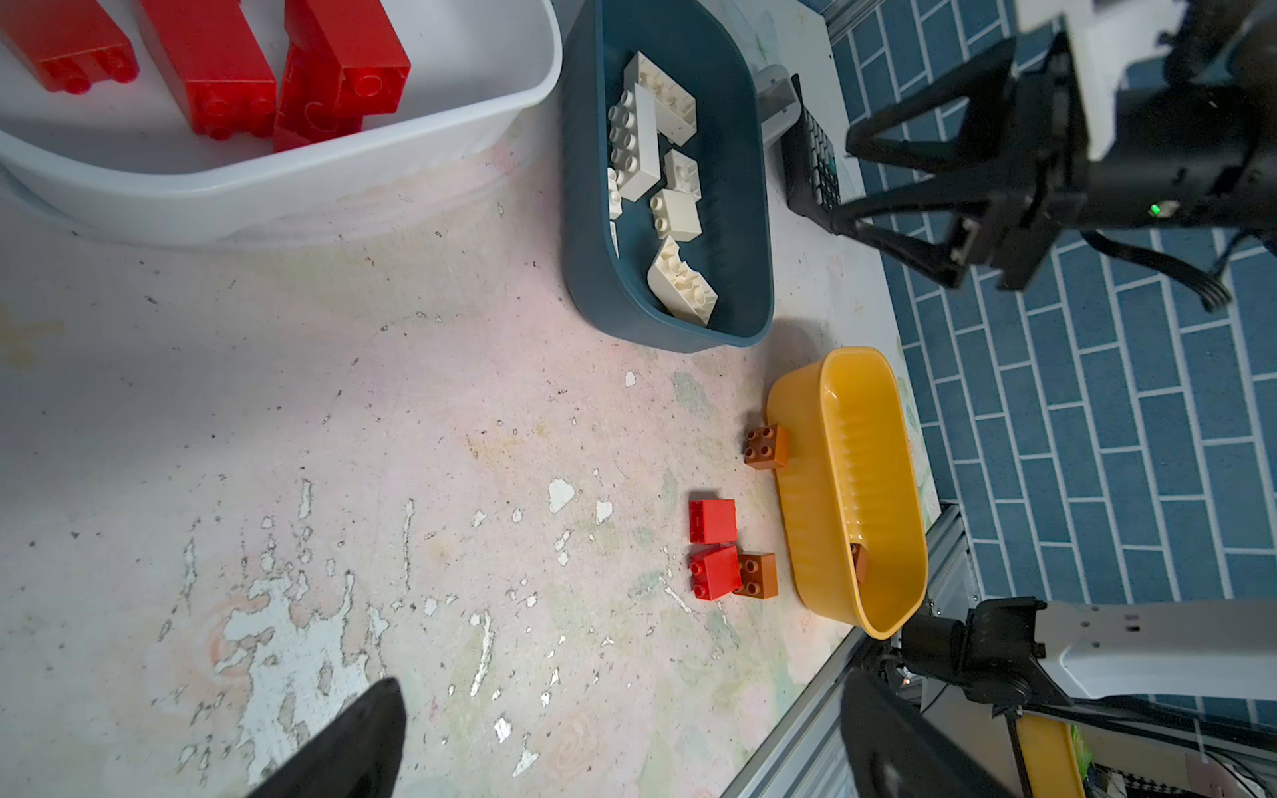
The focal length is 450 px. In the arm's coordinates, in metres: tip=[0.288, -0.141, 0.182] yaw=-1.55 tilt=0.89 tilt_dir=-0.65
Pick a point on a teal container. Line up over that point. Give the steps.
Teal container: pixel (676, 31)
Where the gripper would land: (409, 597)
Gap right in the picture ≈ 0.153 m
Gap up in the picture ≈ 0.389 m
Picture right, in the arm's axes = (cos(yaw), sin(yaw)) = (cos(-1.55), sin(-1.55)) = (0.021, -1.000)
Picture up, in the arm's axes = (-sin(yaw), cos(yaw)) = (1.000, 0.021)
Move = gap right × picture right + gap up × picture up = 0.153 × (0.021, -1.000) + 0.389 × (1.000, 0.021) = (0.392, -0.145) m
Goal = tip + move = (0.288, -0.141) + (0.392, -0.145) = (0.680, -0.286) m
Distance to move = √(0.392² + (-0.145)²) = 0.418 m
Already lined up (within 0.02 m)? 0.418 ≥ 0.02, so no
